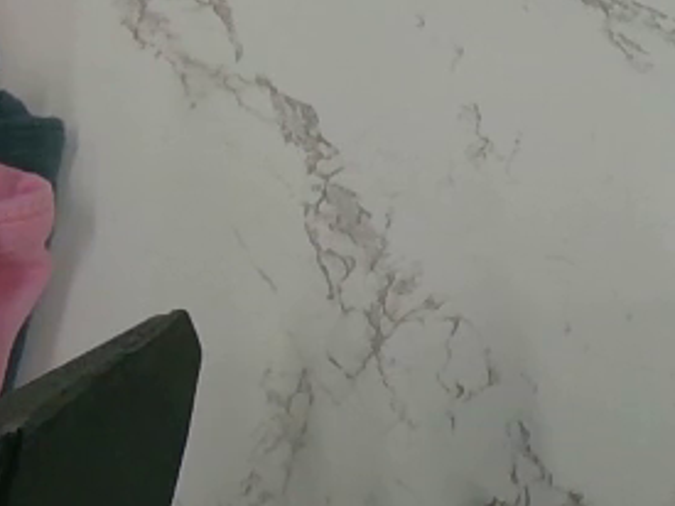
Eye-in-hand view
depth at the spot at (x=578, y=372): 224 mm
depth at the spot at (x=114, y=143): 268 mm
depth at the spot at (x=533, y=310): 233 mm
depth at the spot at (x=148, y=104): 273 mm
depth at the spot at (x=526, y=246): 241 mm
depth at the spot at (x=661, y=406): 218 mm
